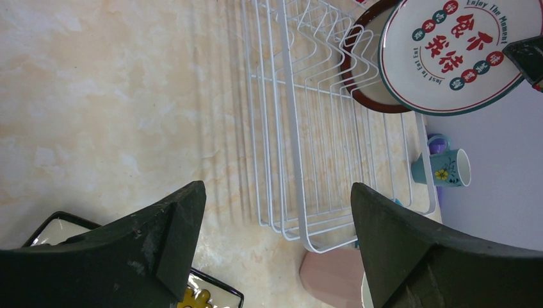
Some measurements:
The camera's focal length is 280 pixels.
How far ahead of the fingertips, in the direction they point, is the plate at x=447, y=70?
approximately 26.5 cm
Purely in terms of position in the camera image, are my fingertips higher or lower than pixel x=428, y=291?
higher
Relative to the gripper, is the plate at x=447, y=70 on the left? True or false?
false
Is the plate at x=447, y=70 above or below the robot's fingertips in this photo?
above
